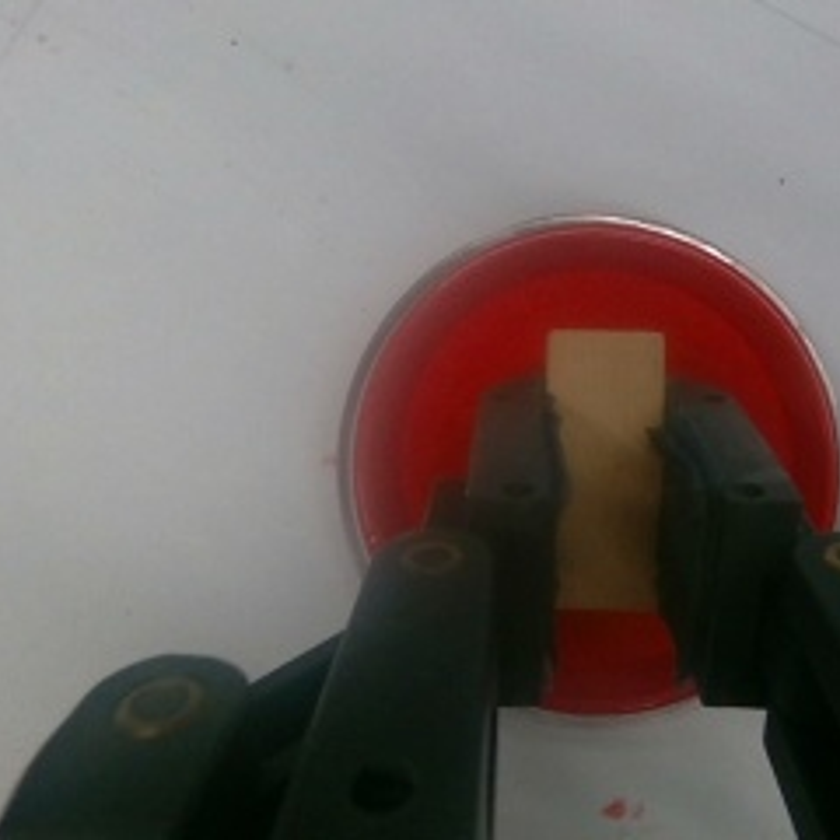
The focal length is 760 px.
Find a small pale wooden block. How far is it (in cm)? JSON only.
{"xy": [603, 365], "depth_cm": 9.1}
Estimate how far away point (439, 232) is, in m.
0.133
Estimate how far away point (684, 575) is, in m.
0.081
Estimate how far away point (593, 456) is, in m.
0.091
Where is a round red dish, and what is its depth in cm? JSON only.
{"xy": [586, 271], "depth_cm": 12.1}
